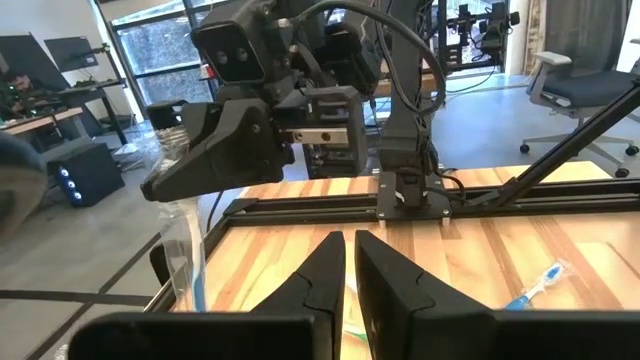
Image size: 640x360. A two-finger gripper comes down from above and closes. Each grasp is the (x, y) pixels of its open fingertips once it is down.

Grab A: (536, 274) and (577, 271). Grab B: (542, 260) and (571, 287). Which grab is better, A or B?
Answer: B

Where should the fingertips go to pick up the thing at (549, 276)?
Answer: [[526, 266], [579, 286]]

